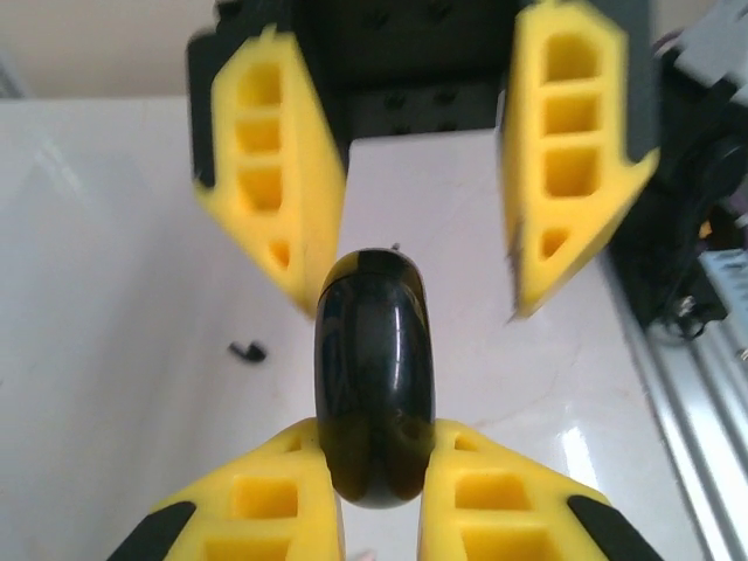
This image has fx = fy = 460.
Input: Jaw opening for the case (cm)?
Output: 1.9 centimeters
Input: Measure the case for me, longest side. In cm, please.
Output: 4.4 centimeters
